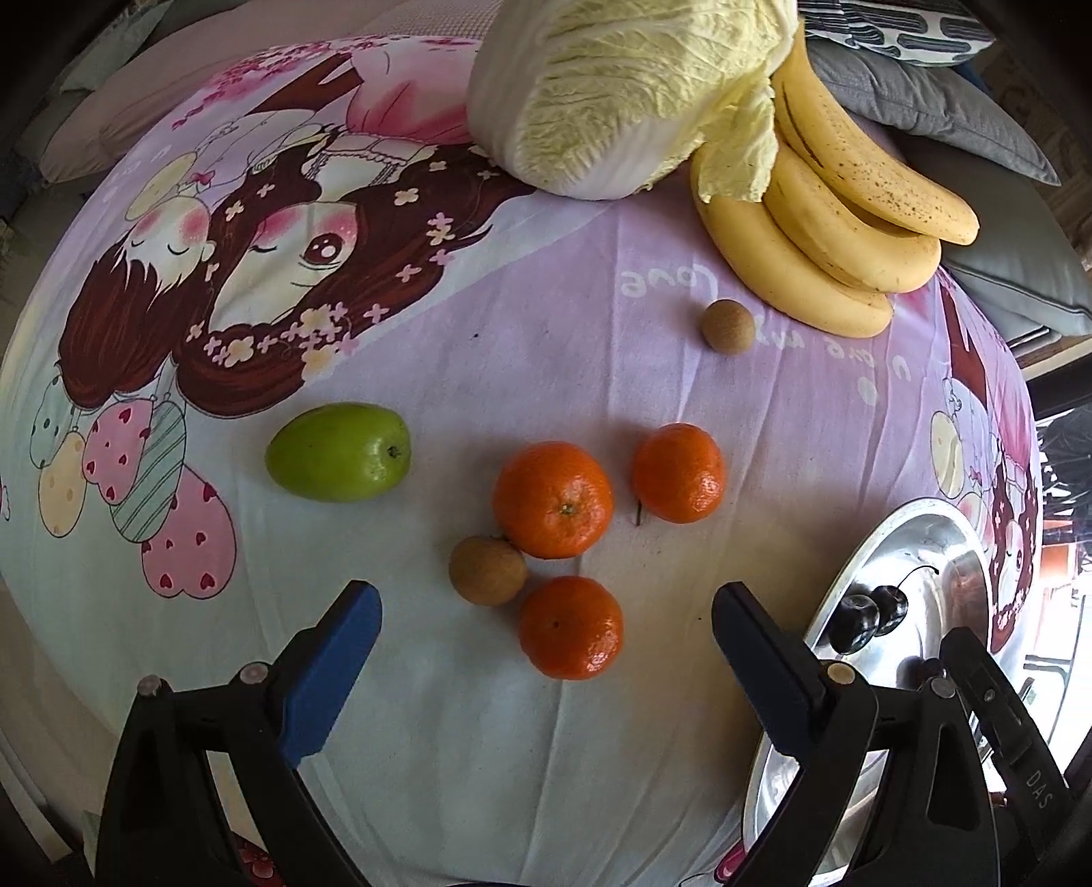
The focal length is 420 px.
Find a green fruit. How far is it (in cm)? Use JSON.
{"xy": [339, 451], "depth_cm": 12.5}
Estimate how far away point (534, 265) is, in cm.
17.1
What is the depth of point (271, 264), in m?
0.16
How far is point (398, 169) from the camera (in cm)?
17.4
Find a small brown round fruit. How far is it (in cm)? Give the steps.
Location: (486, 571)
Opposite edges: (448, 566), (526, 577)
Apparent size = sqrt((526 - 448)^2 + (577 - 566)^2) = 79 px
Physical size: about 2.7 cm
Depth = focal length * physical size / apparent size = 420 * 2.7 / 79 = 14.4 cm
